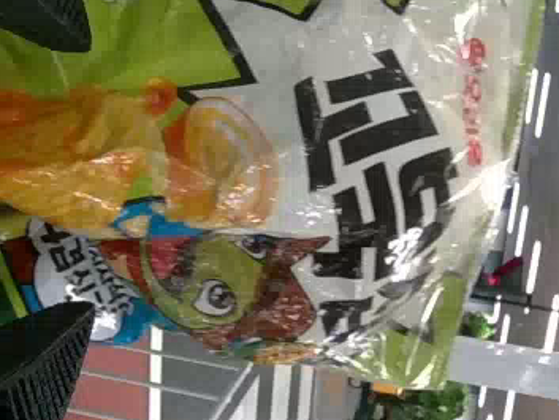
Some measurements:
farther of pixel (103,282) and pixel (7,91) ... Pixel (103,282).
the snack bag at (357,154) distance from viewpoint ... 19.4 cm.
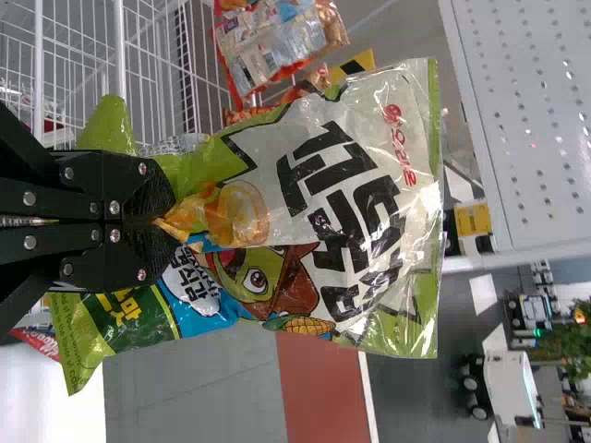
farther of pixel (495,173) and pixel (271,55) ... Pixel (271,55).
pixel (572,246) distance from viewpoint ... 38.0 cm.
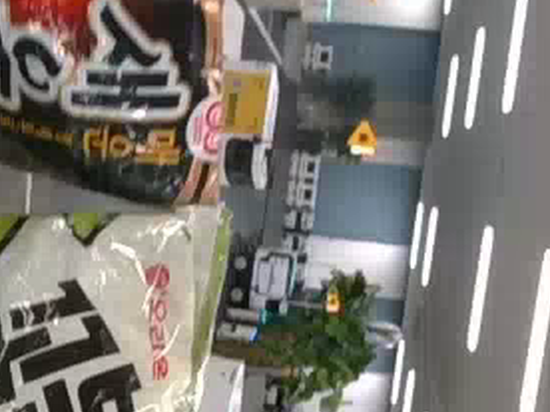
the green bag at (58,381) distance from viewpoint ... 27.3 cm.
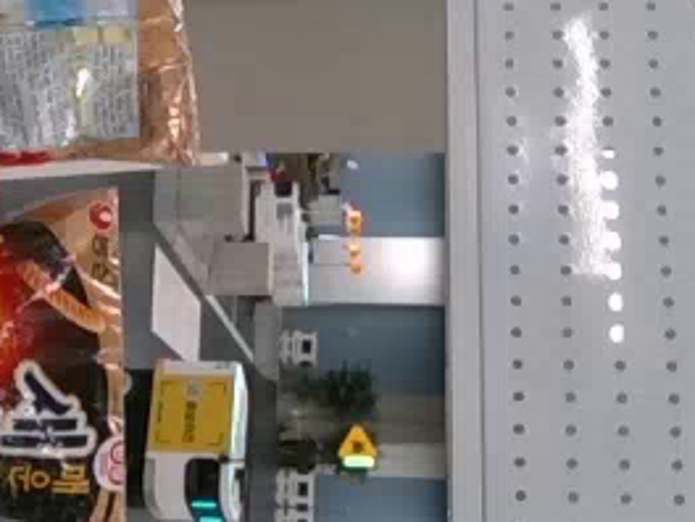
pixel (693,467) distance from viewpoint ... 52.5 cm.
